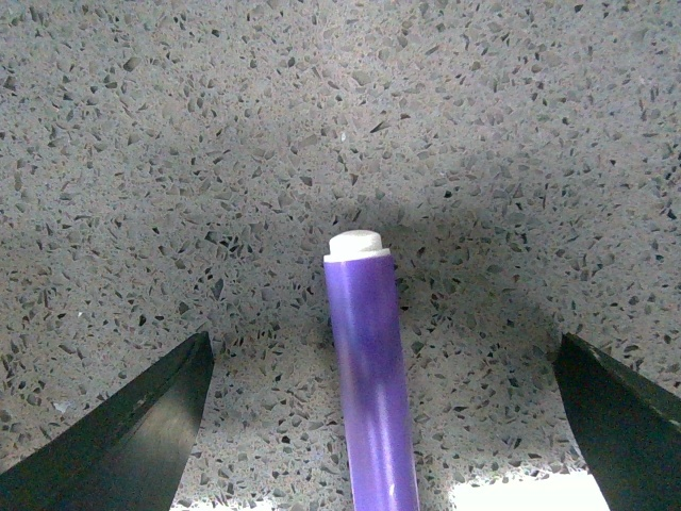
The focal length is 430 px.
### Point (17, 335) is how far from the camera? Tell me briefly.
I'd estimate 0.109 meters.

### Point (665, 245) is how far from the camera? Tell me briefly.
I'd estimate 0.103 meters.

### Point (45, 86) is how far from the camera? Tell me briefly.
I'd estimate 0.109 meters.

